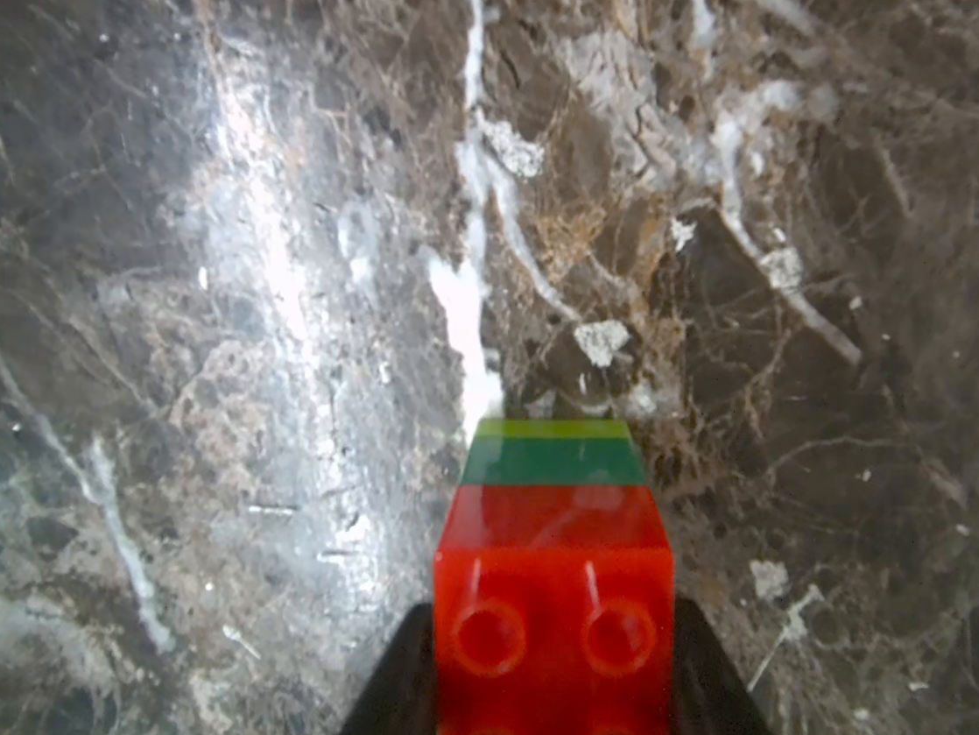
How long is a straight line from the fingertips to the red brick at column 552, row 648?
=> Estimated at 17 mm.
